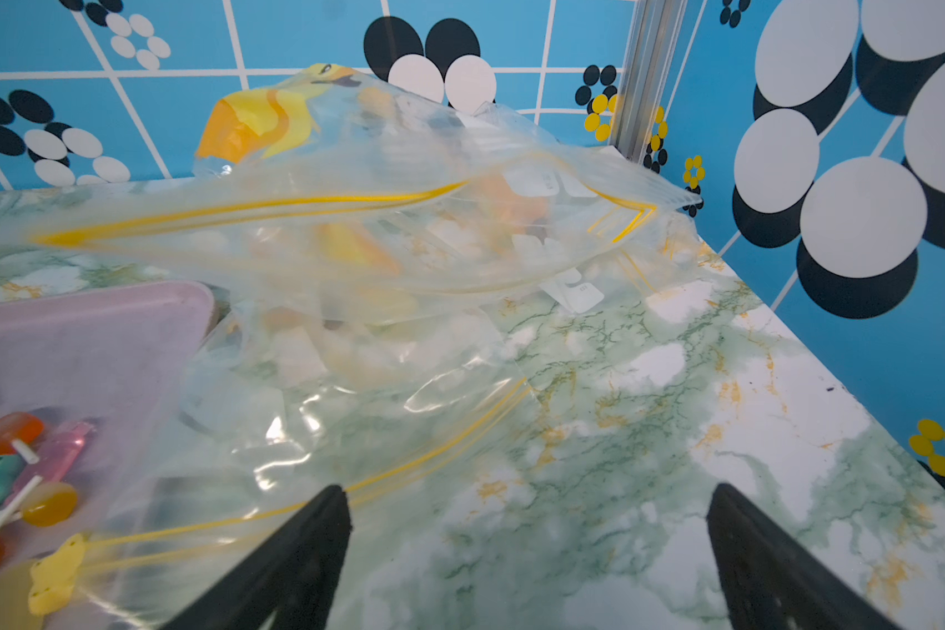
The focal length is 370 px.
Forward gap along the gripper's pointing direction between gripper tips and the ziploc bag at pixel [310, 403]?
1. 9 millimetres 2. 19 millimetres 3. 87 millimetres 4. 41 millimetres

3

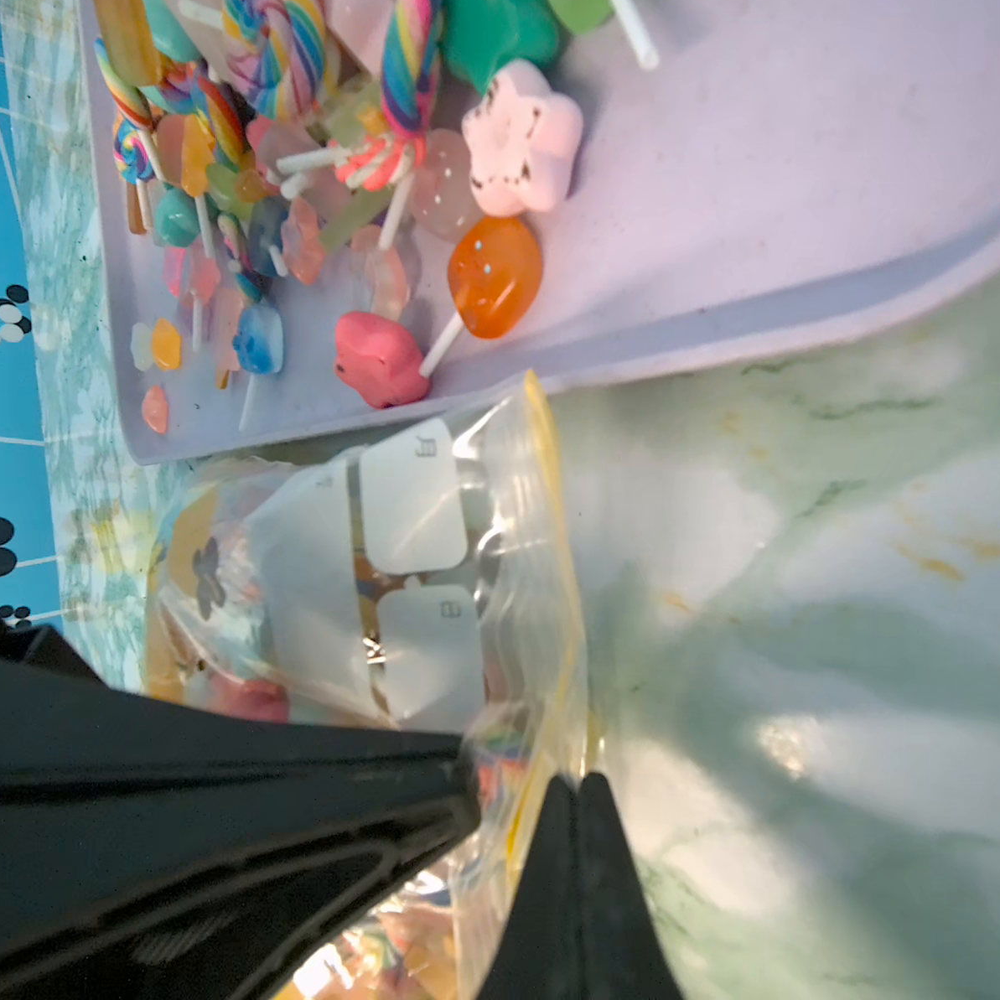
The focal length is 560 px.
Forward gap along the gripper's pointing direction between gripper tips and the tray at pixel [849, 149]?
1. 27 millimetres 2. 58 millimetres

1

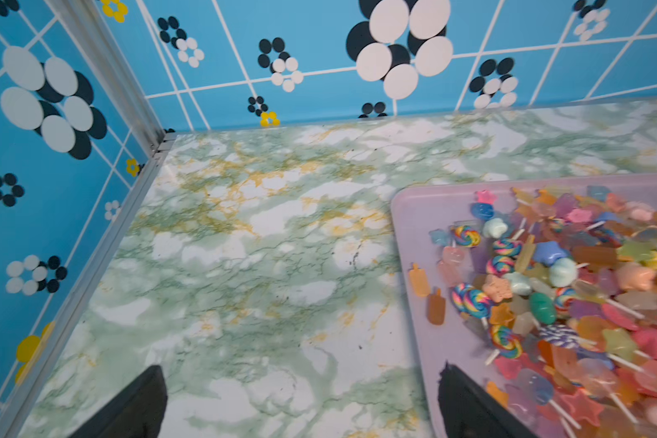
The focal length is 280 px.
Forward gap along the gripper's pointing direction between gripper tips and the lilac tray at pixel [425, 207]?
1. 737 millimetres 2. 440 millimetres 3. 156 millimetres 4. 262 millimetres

4

